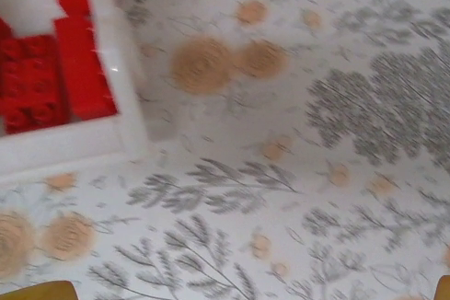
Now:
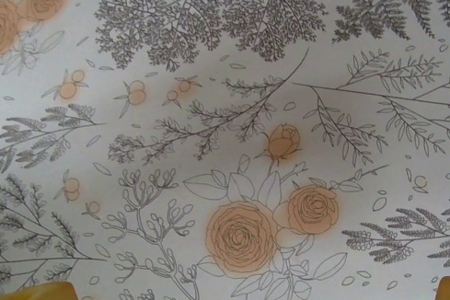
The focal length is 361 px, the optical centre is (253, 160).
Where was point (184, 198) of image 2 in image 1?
[369, 283]
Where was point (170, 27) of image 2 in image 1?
[377, 125]
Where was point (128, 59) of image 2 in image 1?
[334, 141]
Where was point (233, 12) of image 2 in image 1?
[432, 131]
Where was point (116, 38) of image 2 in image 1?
[325, 117]
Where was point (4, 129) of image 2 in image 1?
[197, 167]
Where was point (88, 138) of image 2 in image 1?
[285, 202]
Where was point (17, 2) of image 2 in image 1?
[232, 51]
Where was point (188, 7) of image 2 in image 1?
[395, 114]
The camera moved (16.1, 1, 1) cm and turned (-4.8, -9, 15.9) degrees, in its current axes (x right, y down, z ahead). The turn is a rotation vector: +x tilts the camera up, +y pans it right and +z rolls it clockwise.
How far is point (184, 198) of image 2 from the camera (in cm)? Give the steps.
In image 1: (369, 283)
Lens distortion: small
Without the rotation = (369, 283) rotated by (4.8, 9, -15.9) degrees = (459, 212)
Disparity in x = 459 − 184 = 275 px
Pixels from centre = 459 − 253 = 206 px
Depth = (focal length × move right − pixels from centre × move ahead) ÷ disparity = (361 × 16.1 − 206 × 1) ÷ 275 = (5812.1 − 206) ÷ 275 = 5606.1 ÷ 275 = 20.4 cm
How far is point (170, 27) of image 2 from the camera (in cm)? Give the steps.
In image 1: (377, 125)
Lens distortion: small
Without the rotation = (377, 125) rotated by (4.8, 9, -15.9) degrees = (426, 47)
Disparity in x = 426 − 170 = 256 px
Pixels from centre = 426 − 253 = 173 px
Depth = (focal length × move right − pixels from centre × move ahead) ÷ disparity = (361 × 16.1 − 173 × 1) ÷ 256 = (5812.1 − 173) ÷ 256 = 5639.1 ÷ 256 = 22.0 cm
